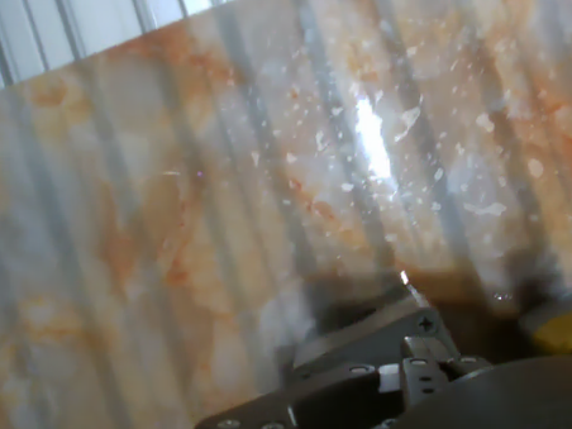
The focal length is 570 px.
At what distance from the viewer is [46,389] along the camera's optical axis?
360 millimetres

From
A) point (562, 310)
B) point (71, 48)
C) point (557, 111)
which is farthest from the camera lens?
point (71, 48)

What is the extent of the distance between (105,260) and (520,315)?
0.821 ft

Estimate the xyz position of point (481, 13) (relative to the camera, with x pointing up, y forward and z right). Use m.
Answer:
(0.117, 0.329, 0.114)

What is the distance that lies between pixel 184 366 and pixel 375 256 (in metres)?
0.133

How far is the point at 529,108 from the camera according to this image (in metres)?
0.326

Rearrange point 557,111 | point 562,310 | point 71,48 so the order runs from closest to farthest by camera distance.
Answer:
point 562,310 → point 557,111 → point 71,48

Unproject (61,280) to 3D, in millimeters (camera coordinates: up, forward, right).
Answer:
(-40, 359, -136)

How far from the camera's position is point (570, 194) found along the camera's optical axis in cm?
32.4

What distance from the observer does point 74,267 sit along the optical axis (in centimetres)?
35.8

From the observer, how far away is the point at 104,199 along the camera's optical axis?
356mm

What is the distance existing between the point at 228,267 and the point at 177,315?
42 mm

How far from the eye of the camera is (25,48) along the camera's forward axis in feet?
1.190

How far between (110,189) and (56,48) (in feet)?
0.300

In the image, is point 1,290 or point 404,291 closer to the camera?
point 404,291

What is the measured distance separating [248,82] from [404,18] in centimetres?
9.9

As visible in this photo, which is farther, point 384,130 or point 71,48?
point 71,48

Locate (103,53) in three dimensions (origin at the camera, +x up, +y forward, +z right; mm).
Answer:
(97, 356, -110)

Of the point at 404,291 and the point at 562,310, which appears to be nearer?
the point at 562,310

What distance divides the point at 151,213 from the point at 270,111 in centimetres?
9.4

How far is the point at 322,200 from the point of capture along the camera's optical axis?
34.1 centimetres

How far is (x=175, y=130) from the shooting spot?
13.81 inches

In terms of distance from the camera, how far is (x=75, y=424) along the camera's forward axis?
359mm
